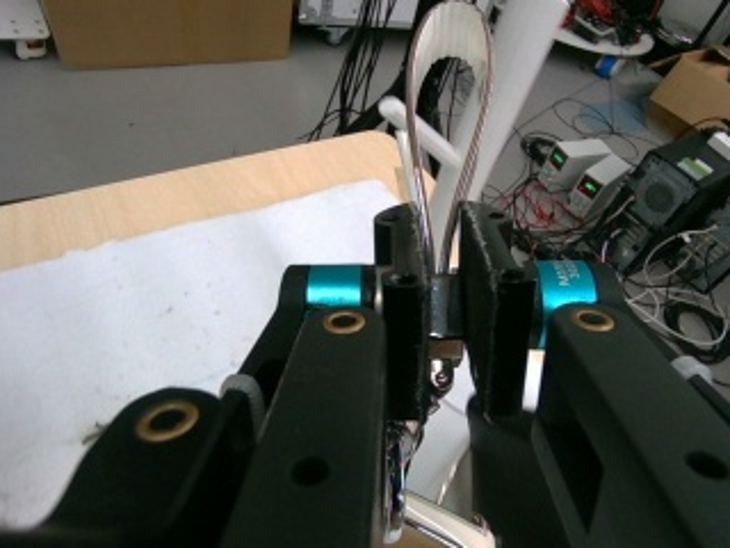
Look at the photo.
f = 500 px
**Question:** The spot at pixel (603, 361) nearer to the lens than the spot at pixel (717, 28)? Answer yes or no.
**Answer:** Yes

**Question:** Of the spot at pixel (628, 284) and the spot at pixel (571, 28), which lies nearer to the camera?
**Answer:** spot at pixel (628, 284)

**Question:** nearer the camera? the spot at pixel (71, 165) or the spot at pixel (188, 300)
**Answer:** spot at pixel (188, 300)

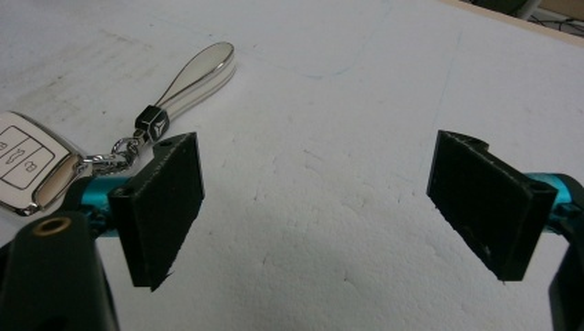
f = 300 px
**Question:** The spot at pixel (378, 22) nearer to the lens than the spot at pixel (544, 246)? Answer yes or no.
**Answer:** No

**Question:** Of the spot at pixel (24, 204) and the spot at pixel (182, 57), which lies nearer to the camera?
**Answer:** spot at pixel (24, 204)

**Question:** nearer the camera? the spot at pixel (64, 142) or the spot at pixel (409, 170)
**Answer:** spot at pixel (64, 142)

